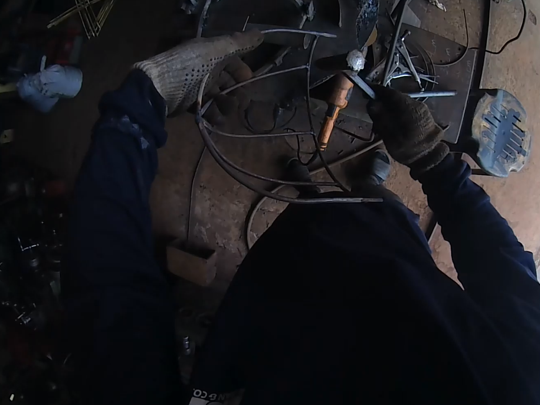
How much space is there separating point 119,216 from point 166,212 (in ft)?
5.041

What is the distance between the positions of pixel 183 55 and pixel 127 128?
8.6cm

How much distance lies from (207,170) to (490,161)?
4.489 feet

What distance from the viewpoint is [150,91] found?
203 millimetres

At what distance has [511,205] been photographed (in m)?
1.011

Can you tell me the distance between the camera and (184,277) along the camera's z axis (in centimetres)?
142.1

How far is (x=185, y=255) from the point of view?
1469mm

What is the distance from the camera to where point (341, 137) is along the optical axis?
115.4 cm

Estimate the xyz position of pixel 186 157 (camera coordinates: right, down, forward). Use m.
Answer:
(-0.507, -0.267, 1.443)

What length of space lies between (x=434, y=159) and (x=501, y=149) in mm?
677

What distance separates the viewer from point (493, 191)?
0.991m

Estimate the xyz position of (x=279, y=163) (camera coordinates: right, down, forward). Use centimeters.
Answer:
(4.5, -19.5, 126.5)

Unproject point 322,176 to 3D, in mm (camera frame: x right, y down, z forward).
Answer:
(261, -132, 1249)

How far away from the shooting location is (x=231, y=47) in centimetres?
22.4

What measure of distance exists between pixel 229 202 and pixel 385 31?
45.64 inches

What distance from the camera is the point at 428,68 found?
542mm

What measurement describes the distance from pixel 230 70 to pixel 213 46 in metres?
0.078

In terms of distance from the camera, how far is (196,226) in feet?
5.117
